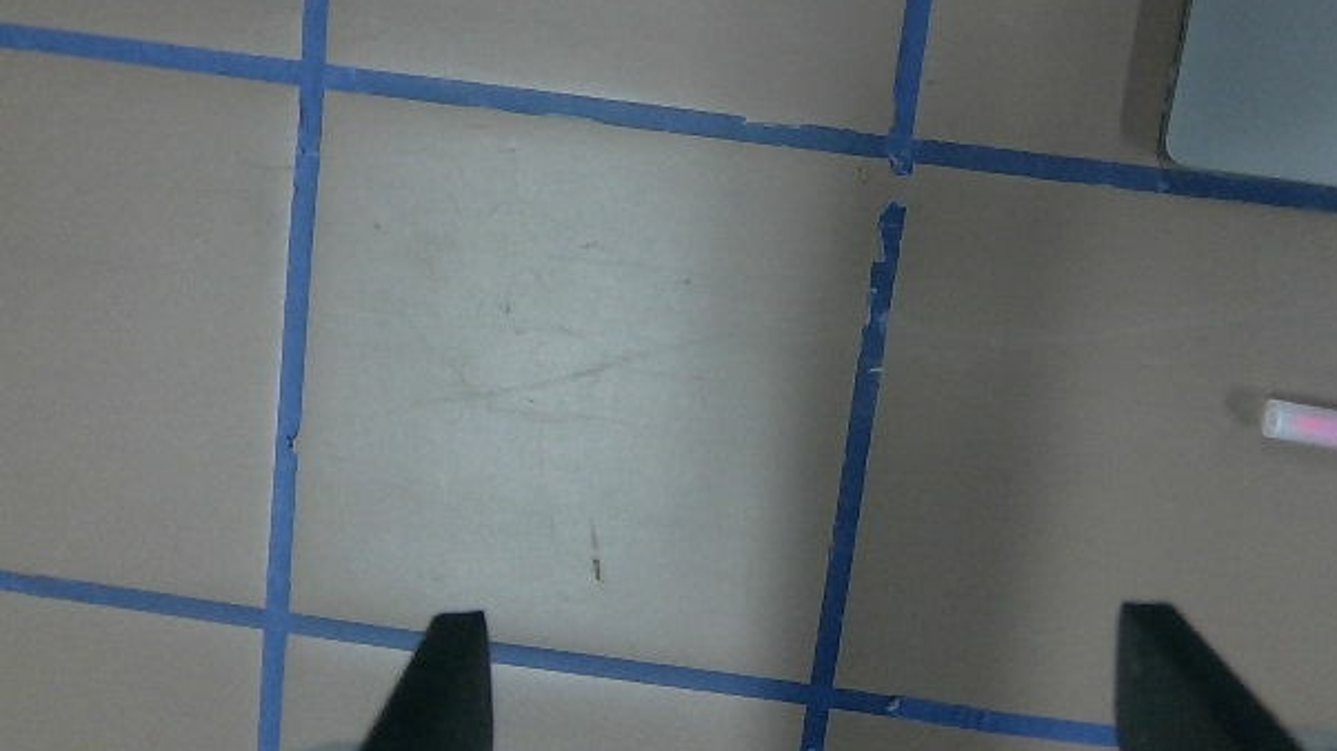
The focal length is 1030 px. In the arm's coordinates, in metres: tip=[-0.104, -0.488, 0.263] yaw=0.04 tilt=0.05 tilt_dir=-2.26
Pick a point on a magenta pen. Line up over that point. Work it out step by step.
Magenta pen: pixel (1295, 423)
Where the gripper would land: (768, 310)
Gap right in the image ≈ 0.212 m
Gap up in the image ≈ -0.047 m
Image right, in the arm's axes = (cos(yaw), sin(yaw)) = (cos(0.04), sin(0.04)) = (0.999, 0.040)
Image up, in the arm's axes = (-sin(yaw), cos(yaw)) = (-0.040, 0.999)
Move = gap right * image right + gap up * image up = 0.212 * (0.999, 0.040) + (-0.047) * (-0.040, 0.999) = (0.214, -0.038) m
Goal = tip + move = (-0.104, -0.488) + (0.214, -0.038) = (0.110, -0.526) m
Length of the move = sqrt(0.214^2 + (-0.038)^2) = 0.217 m
Lined up already (within 0.02 m)? 0.217 >= 0.02, so no
